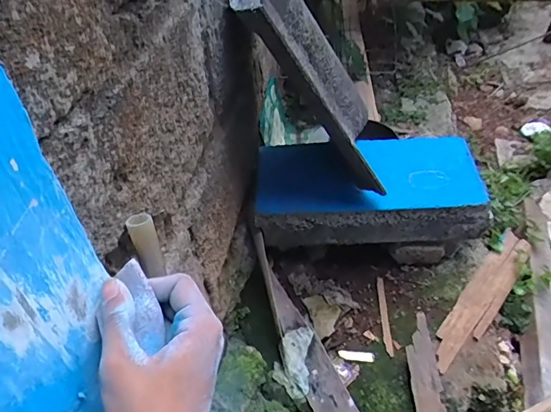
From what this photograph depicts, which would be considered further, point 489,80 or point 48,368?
point 489,80

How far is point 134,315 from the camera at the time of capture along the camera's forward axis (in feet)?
0.94

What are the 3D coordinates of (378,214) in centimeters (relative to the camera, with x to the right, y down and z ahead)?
(17.0, 1.4, 73.3)

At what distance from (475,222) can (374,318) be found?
23.3cm

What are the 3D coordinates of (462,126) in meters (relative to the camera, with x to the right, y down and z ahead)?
(0.514, -0.218, 1.221)

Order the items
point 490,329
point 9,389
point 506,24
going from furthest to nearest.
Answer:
1. point 506,24
2. point 490,329
3. point 9,389

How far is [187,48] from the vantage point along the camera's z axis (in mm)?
484

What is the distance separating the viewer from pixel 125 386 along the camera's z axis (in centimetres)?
25.3

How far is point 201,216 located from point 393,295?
398mm

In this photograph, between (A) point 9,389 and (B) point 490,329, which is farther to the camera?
(B) point 490,329

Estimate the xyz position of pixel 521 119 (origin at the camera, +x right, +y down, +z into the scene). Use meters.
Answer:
(0.691, -0.242, 1.252)

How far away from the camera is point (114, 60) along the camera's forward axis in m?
0.35

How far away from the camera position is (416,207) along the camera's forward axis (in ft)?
2.36

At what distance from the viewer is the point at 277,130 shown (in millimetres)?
1036

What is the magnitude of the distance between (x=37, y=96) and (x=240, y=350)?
0.52 m

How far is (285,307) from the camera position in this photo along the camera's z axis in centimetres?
75.3

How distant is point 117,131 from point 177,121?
12.9 centimetres

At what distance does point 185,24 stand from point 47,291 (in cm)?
32.6

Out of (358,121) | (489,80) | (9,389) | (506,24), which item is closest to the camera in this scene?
(9,389)

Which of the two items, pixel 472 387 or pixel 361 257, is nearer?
pixel 472 387

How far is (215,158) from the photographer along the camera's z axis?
0.63 meters

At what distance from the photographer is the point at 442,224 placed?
74.5 centimetres

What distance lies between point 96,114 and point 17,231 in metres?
0.12
